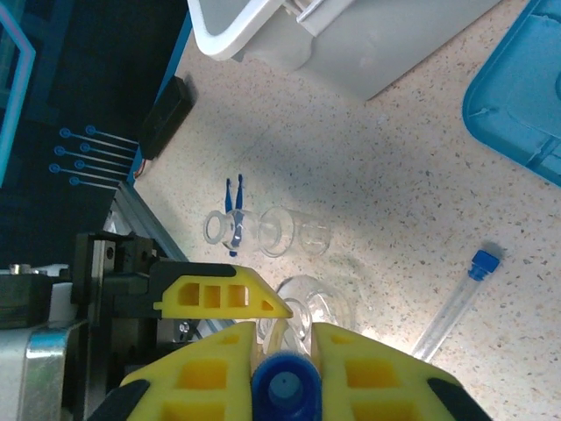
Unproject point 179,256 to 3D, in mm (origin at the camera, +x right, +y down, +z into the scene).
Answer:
(-156, 65, 524)

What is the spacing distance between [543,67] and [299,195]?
0.761 ft

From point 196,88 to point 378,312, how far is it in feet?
1.506

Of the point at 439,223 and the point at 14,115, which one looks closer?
the point at 439,223

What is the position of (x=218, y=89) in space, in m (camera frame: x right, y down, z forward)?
(-0.096, -0.191, 0.524)

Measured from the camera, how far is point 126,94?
66.0 cm

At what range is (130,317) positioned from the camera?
15.3cm

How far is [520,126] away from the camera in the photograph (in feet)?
0.793

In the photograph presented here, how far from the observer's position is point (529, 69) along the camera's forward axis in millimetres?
242

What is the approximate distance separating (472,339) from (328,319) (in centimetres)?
12.6

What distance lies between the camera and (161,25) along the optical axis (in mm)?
640

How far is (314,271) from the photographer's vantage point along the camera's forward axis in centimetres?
35.3

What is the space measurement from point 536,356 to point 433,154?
16.1 centimetres

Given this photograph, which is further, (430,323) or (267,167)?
(267,167)

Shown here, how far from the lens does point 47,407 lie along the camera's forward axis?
4.00 inches

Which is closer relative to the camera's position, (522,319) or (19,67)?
(522,319)

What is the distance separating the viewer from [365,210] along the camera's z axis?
1.059 ft

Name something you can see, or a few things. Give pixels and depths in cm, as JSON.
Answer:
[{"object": "round blue cap", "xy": [282, 386], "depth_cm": 6.7}]
